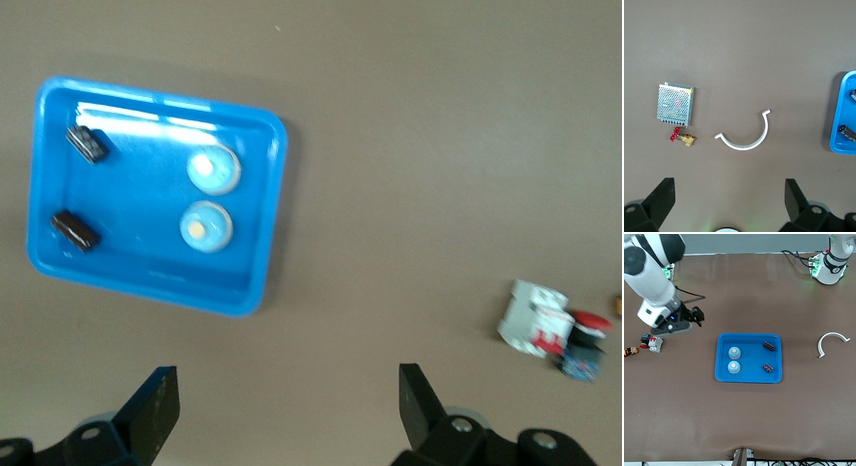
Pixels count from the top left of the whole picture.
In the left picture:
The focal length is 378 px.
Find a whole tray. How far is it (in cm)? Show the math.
Position in the image: (255, 292)
Opposite edges: (30, 177), (275, 217)
Size in pixels = √((275 - 30)² + (217 - 177)²) = 248 px
True size ≈ 32.4 cm
Depth = focal length · true size / size in pixels = 378 · 32.4 / 248 = 49.4 cm
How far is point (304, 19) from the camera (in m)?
0.454
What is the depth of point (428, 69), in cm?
44.7
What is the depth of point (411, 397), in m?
0.128
